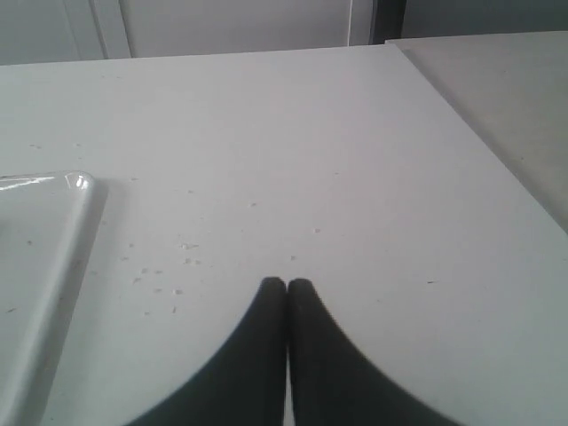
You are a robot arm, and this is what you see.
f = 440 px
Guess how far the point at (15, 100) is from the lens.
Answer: 23.4 in
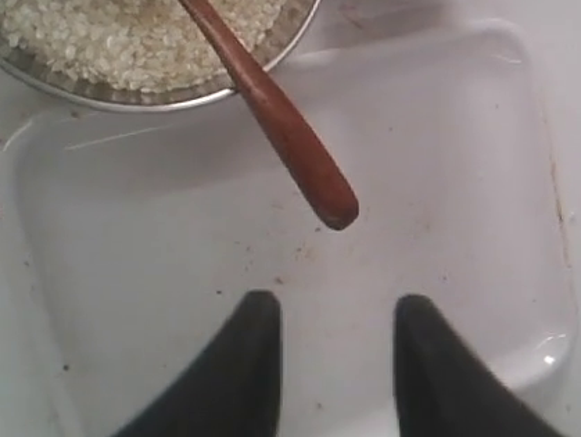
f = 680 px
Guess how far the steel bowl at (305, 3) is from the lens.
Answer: 10.0 in
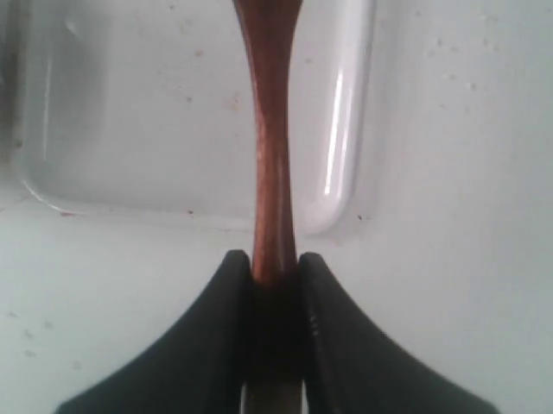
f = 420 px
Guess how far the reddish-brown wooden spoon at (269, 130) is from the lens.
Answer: 4.1 in
